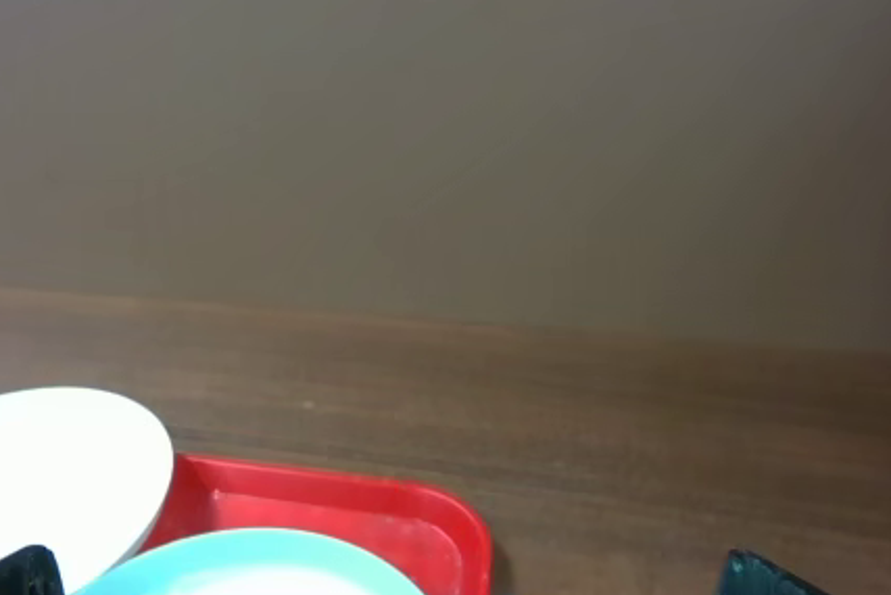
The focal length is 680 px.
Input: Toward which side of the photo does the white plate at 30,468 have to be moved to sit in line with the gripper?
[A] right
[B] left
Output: A
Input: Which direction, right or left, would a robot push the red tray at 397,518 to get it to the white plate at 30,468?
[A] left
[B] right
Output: A
